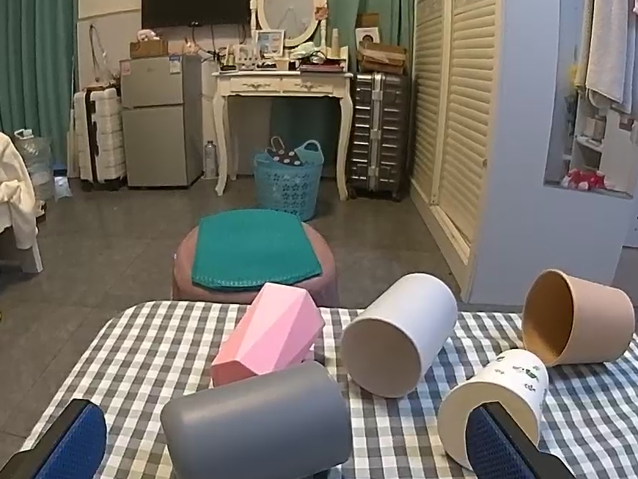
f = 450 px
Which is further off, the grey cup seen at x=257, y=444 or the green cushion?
The green cushion
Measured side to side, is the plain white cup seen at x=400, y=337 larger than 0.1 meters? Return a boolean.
False
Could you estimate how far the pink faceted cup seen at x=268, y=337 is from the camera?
0.331 meters
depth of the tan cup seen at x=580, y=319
0.314 meters
